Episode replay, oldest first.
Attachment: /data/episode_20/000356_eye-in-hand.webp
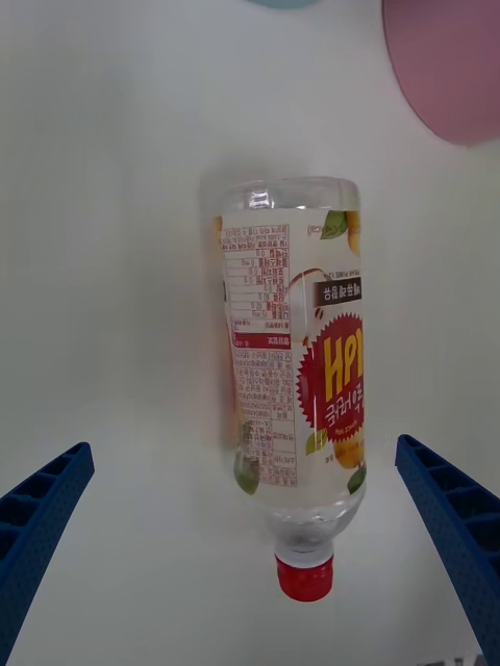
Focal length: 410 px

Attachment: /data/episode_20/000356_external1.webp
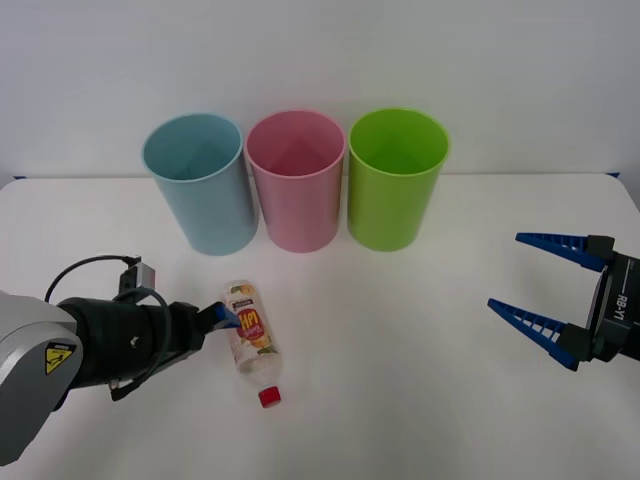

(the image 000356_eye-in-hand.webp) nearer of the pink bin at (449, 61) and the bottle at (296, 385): The bottle
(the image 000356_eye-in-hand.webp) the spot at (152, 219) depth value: 19.9 cm
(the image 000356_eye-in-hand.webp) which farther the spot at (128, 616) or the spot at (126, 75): The spot at (128, 616)
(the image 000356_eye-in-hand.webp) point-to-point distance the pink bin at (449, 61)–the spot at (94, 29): 18.5 cm
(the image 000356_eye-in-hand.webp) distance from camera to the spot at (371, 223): 25.9 cm
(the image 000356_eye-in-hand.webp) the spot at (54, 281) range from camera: 18.3 cm
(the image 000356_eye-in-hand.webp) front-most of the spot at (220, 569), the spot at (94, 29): The spot at (94, 29)
